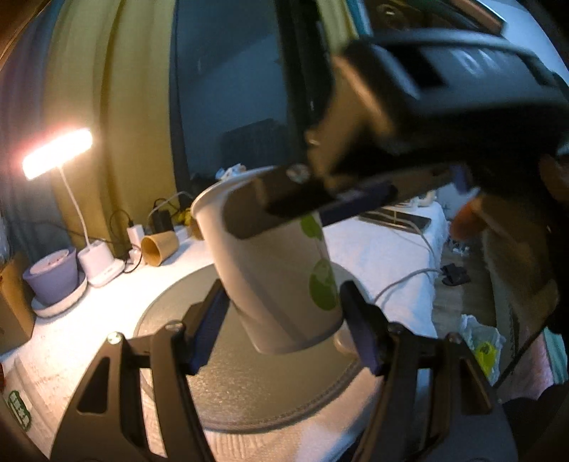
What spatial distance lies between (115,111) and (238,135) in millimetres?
563

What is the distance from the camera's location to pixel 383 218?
45.0cm

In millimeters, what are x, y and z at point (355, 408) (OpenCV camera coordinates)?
(57, 141, 120)

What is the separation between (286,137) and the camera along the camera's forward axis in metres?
1.089

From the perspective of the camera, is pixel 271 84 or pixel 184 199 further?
pixel 271 84

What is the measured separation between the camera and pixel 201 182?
71.0cm

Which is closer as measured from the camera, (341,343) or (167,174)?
(341,343)

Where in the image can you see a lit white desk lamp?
(57,153)

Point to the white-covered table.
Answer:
[71, 341]

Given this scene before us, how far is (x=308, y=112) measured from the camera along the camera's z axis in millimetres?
1111

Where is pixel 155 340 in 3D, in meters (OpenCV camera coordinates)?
(-0.047, 0.041, 0.062)

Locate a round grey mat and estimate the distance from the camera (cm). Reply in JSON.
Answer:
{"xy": [249, 391], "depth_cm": 14.8}

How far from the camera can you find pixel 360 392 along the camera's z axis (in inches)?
5.24

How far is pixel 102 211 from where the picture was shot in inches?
15.32

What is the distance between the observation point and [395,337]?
66 mm

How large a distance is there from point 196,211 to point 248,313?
0.054 metres

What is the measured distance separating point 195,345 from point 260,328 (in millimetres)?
32

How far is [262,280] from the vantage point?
0.089 meters

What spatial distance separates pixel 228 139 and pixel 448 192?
1888mm

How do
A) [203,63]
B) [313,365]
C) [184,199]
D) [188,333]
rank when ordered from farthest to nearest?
[203,63] > [184,199] > [313,365] > [188,333]
